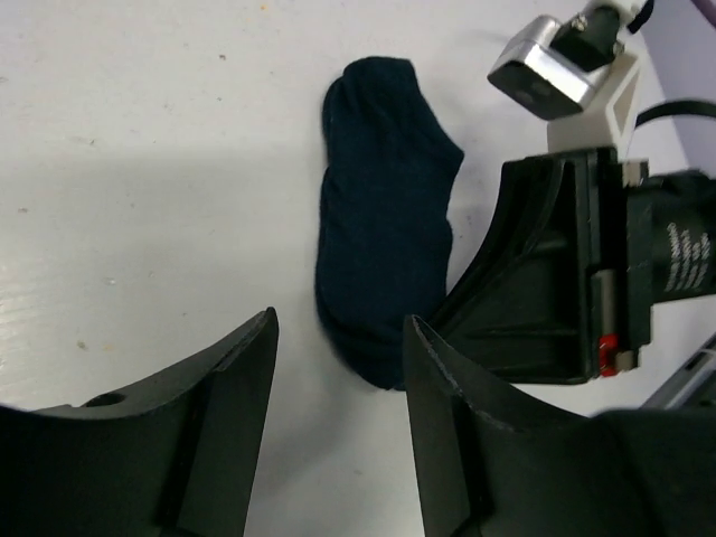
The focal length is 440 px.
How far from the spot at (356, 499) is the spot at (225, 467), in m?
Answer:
About 0.121 metres
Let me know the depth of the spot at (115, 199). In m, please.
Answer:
About 0.167 metres
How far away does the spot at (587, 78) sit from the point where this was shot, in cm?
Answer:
About 18.5 centimetres
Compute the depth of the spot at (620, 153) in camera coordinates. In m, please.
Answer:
About 0.183 metres
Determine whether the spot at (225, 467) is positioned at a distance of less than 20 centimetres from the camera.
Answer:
Yes
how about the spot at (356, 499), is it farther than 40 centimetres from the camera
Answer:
No
